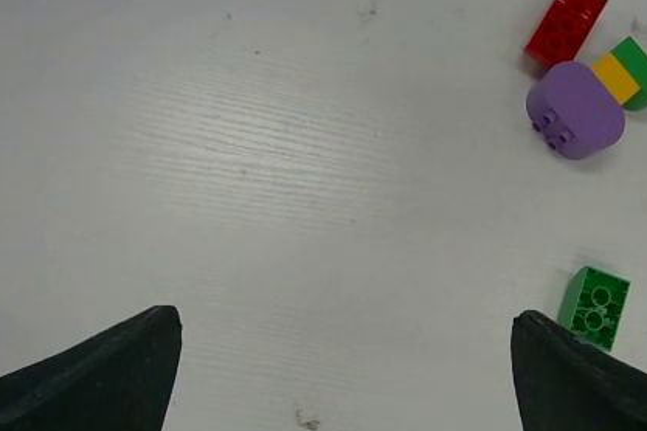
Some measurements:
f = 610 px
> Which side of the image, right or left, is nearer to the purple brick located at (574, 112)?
right
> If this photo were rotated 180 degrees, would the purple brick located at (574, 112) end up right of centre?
no
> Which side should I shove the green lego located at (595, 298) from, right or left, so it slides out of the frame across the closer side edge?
left
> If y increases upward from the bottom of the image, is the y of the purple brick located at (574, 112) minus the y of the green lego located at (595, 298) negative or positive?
positive
